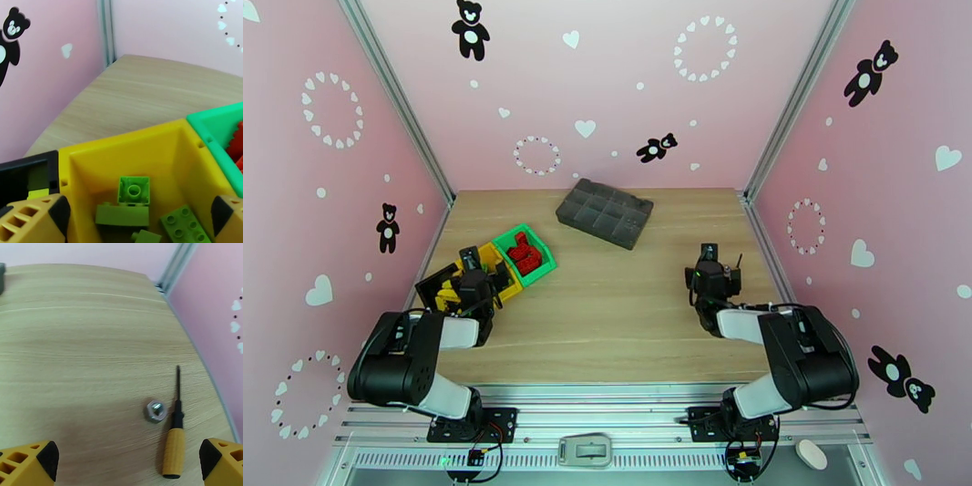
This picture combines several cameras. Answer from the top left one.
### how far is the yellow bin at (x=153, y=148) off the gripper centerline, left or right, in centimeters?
It comes to 1.1 cm to the right.

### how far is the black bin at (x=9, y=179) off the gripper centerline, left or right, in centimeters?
It comes to 13.5 cm to the left.

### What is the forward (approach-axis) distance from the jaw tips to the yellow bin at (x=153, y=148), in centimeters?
7.0 cm ahead.

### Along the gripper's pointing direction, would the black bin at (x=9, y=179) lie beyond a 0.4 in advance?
yes

